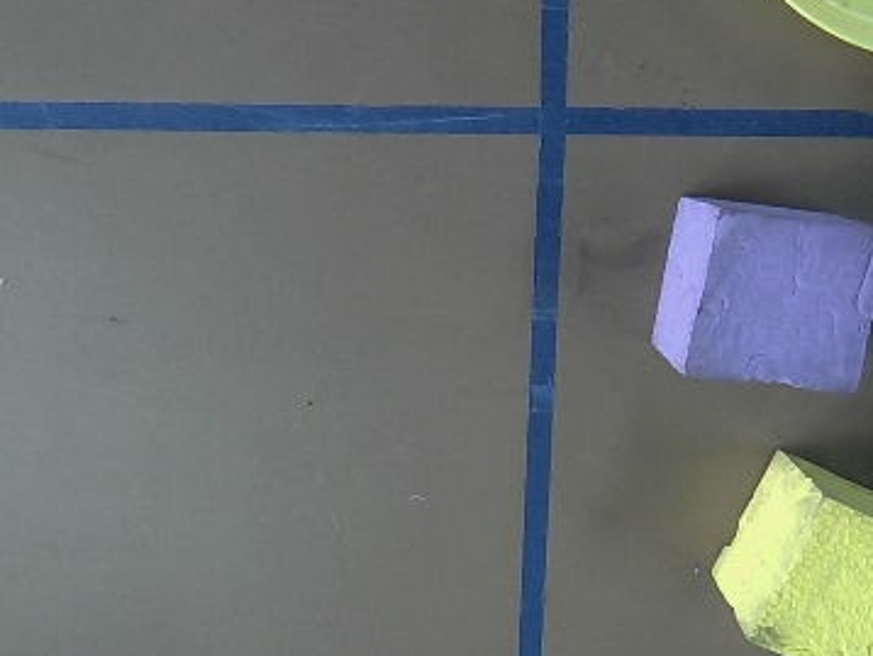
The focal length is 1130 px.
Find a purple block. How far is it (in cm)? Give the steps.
Location: (771, 286)
Edges: (756, 379), (784, 211)
Span in pixels = sqrt((784 - 756)^2 + (379 - 211)^2) = 170 px
Physical span ≈ 5.7 cm
Distance = focal length * physical span / span in pixels = 1130 * 5.7 / 170 = 37.9 cm
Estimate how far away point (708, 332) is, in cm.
38.4
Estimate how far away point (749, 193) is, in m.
0.43
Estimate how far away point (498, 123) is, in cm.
42.2
